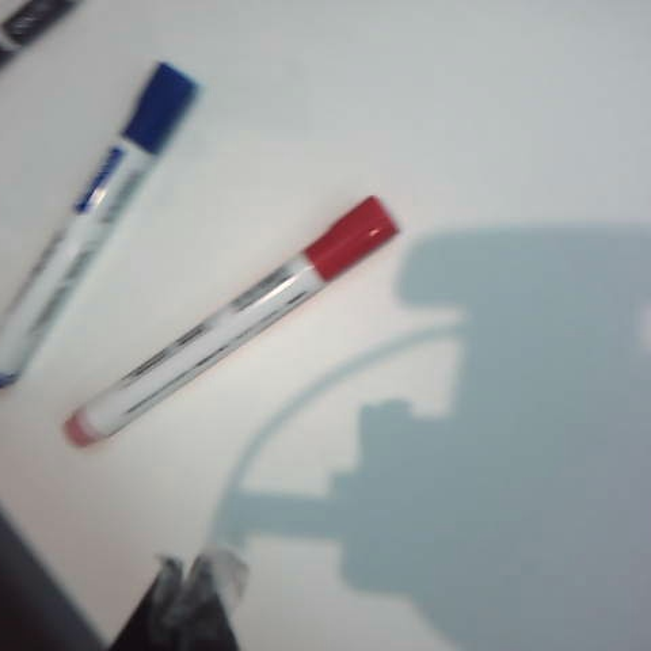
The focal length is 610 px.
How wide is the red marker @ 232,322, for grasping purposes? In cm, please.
1.6 centimetres
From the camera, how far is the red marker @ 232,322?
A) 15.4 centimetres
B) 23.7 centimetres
B)
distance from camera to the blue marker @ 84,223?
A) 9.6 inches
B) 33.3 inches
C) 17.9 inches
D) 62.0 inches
A)
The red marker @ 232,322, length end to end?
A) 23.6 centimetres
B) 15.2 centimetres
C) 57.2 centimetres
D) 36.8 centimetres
B)
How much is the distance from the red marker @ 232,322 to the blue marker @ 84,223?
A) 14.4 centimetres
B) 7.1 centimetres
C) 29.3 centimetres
B)
